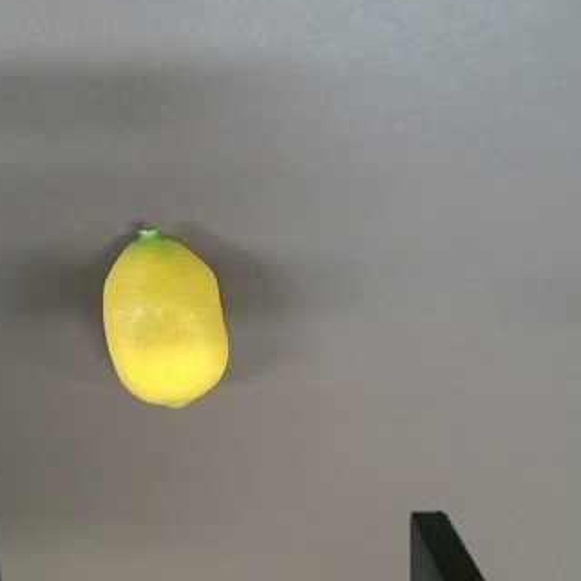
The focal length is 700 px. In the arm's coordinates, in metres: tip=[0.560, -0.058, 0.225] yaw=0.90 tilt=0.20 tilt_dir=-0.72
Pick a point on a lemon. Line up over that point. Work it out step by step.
Lemon: pixel (165, 321)
Spot straight below the gripper: (231, 249)
Error right in the image ≈ -0.031 m
Error up in the image ≈ -0.019 m
Image right, in the arm's axes = (cos(yaw), sin(yaw)) = (cos(0.90), sin(0.90)) = (0.622, 0.783)
Image up, in the arm's axes = (-sin(yaw), cos(yaw)) = (-0.783, 0.622)
Move = error right · image right + error up · image up = -0.031 · (0.622, 0.783) + (-0.019) · (-0.783, 0.622) = (-0.004, -0.036) m
New position = tip + move = (0.560, -0.058) + (-0.004, -0.036) = (0.556, -0.094) m
Distance to move = √((-0.004)² + (-0.036)²) = 0.036 m
Lined up before moving (within 0.02 m)? 0.036 ≥ 0.02, so no
